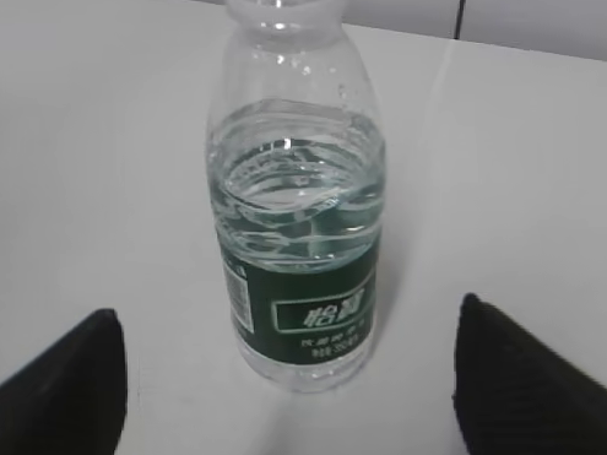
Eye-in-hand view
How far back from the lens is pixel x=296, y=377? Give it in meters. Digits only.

0.240

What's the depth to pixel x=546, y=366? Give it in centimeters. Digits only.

9.3

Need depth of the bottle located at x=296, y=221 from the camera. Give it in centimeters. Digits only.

18.4

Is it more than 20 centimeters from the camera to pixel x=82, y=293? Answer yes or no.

Yes.

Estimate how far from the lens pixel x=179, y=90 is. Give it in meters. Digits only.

0.427

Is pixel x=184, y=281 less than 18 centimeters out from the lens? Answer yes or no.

No.

